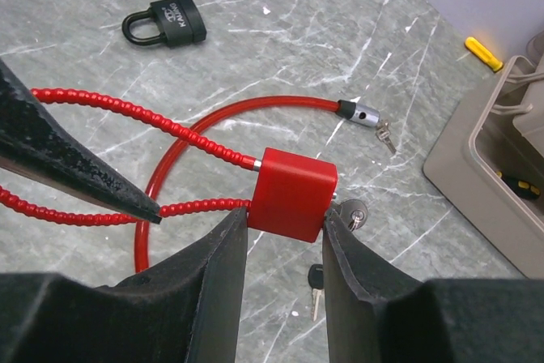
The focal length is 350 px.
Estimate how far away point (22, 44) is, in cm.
36.1
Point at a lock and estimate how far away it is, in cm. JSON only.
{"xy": [173, 13], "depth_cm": 40.6}
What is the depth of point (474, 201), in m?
0.481
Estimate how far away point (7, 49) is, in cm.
35.5
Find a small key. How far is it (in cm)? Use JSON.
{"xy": [313, 282], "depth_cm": 41.0}
